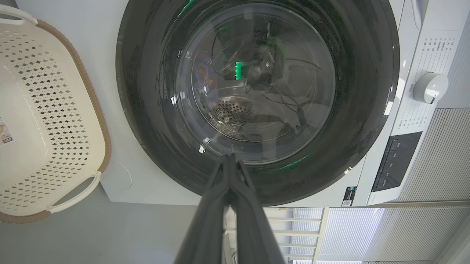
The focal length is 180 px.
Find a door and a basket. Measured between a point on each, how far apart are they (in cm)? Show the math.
Door: at (147, 110), depth ≈ 33.7 cm
Basket: at (55, 110), depth ≈ 36.8 cm
Gap across the image ≈ 22.0 cm
Depth gap = 36.8 − 33.7 = 3.1 cm
Straight-line distance = √(gap across the image² + depth gap²) = √(22.0² + 3.1²) = 22.2 cm
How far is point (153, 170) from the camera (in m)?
0.450
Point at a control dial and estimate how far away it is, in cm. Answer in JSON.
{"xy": [429, 87], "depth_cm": 28.5}
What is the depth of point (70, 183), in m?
0.331
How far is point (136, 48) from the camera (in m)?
0.290
